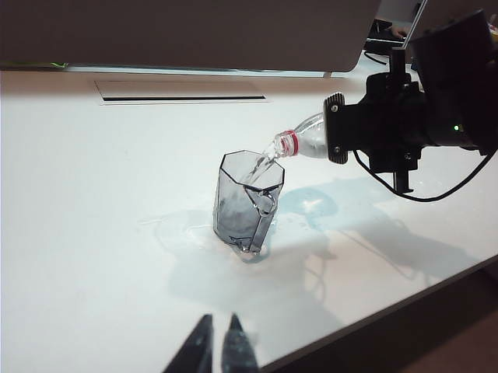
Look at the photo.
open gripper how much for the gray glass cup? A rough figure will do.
76 mm, roughly.
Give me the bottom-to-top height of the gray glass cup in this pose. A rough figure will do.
It's 102 mm tall.
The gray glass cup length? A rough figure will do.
I'd guess 121 mm.
